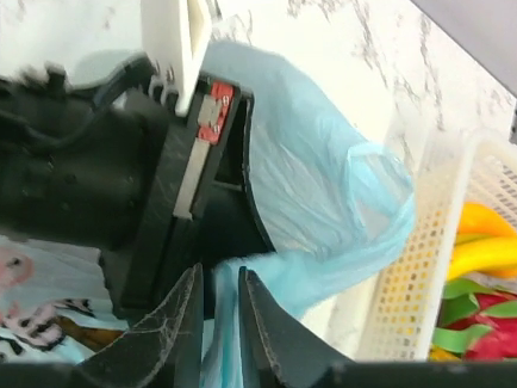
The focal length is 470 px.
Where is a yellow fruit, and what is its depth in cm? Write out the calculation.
Location: (491, 254)
Opposite edges: (502, 237), (507, 268)
Apparent span = √((507 − 502)² + (268 − 237)²) = 31 px
Physical span ≈ 3.1 cm
Depth = focal length × physical span / apparent span = 470 × 3.1 / 31 = 47.0 cm
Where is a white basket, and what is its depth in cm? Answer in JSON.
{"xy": [493, 174], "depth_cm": 48.2}
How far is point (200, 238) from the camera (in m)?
0.197
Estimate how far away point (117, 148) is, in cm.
16.8
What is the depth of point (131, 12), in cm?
40.4
